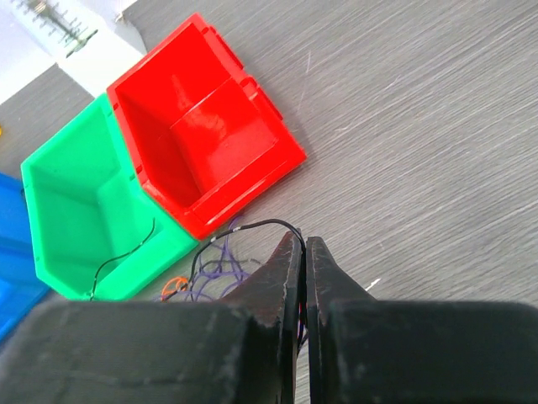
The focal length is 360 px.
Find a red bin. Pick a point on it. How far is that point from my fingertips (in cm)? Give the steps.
Where the fingertips would meet: pixel (303, 244), depth ≈ 14.9 cm
Red bin: pixel (213, 146), depth ≈ 38.3 cm
Forward = object depth - fingertip depth = 38.3 - 14.9 = 23.4 cm
Right of the fingertips ≈ -10.0 cm
Down from the fingertips ≈ -7.6 cm
Total distance = √(forward² + right² + down²) = √(23.4² + (-10.0)² + (-7.6)²) = 26.6 cm
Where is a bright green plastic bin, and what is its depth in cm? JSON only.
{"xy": [94, 214], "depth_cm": 40.4}
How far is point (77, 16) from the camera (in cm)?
42.0
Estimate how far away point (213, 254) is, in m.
0.338
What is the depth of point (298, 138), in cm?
34.7
